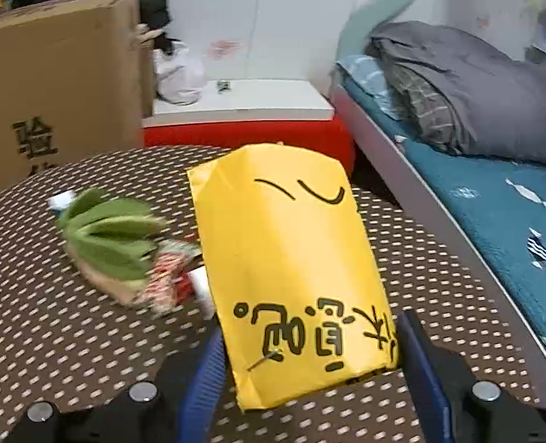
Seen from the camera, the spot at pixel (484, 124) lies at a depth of 38.9 inches.
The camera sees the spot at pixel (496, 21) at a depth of 55.4 inches.
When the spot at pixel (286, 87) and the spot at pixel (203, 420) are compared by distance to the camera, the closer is the spot at pixel (203, 420).
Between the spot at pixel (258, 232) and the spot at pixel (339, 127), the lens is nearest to the spot at pixel (258, 232).
